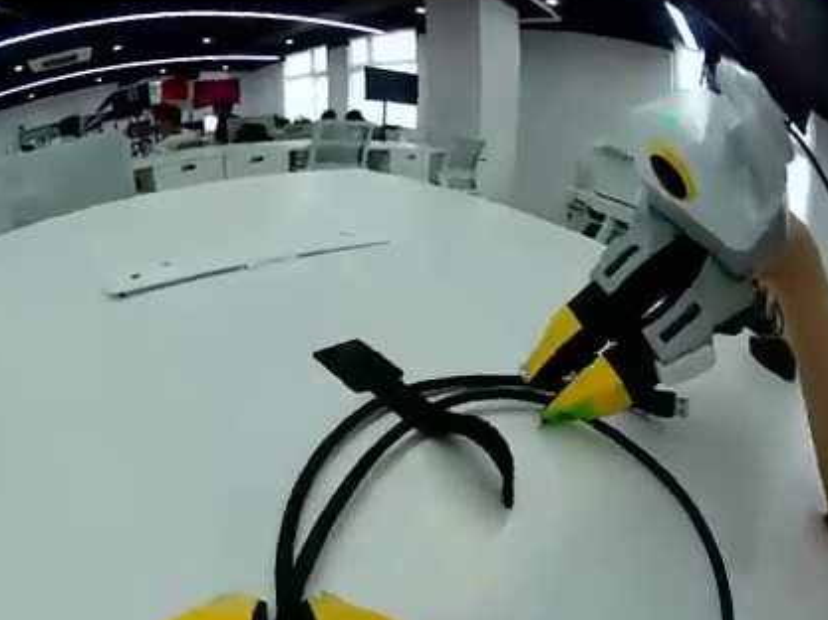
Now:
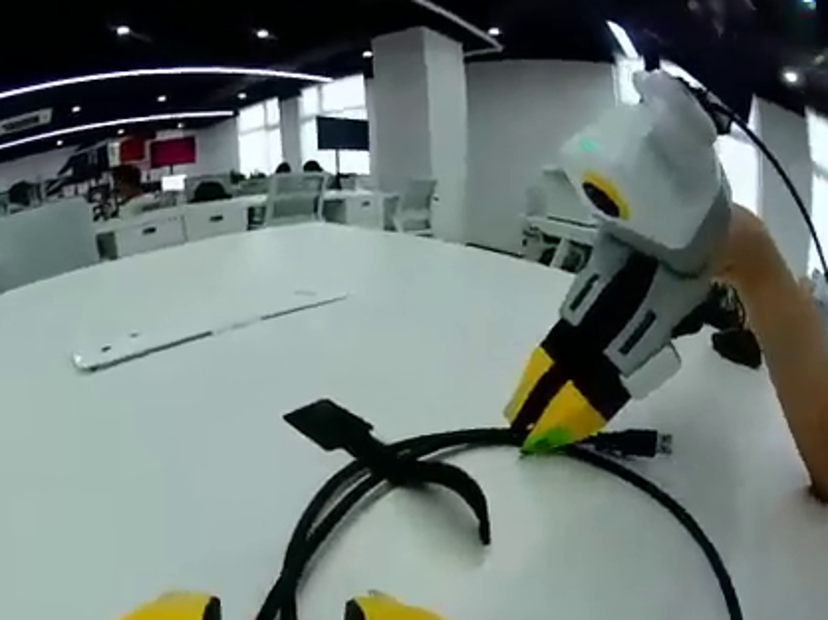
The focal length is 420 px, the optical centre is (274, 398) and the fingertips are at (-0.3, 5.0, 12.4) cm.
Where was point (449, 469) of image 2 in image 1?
[480, 424]
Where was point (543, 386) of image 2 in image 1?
[568, 350]
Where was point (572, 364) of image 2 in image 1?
[602, 334]
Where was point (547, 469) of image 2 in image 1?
[573, 439]
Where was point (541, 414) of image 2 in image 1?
[566, 383]
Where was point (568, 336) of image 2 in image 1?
[600, 303]
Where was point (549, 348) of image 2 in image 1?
[576, 311]
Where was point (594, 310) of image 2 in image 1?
[631, 282]
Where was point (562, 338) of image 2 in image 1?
[593, 304]
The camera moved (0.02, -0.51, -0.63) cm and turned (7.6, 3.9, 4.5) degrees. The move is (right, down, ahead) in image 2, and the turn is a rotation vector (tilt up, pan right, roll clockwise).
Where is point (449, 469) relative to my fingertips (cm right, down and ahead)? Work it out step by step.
In image 1: (480, 424)
Lens distortion: too large to triangulate
Depth by eye ≈ 17.7 cm
Right of the camera ≈ 8.0 cm
Down from the camera ≈ 3.3 cm
From the fingertips = (right, down, depth) - fingertips = (8.0, 3.3, 17.7) - (-0.3, 5.0, 12.4) = (8.3, -1.7, 5.3) cm
Would the fingertips close on that exact spot? no
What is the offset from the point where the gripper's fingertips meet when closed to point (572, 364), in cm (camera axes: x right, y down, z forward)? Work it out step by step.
In image 1: (602, 334)
Lens distortion: too large to triangulate
Depth by eye ≈ 17.9 cm
Right of the camera ≈ 15.6 cm
Down from the camera ≈ -1.8 cm
From the fingertips = (right, down, depth) - fingertips = (15.6, -1.8, 17.9) - (-0.3, 5.0, 12.4) = (15.9, -6.8, 5.5) cm
Would the fingertips close on that exact spot? no
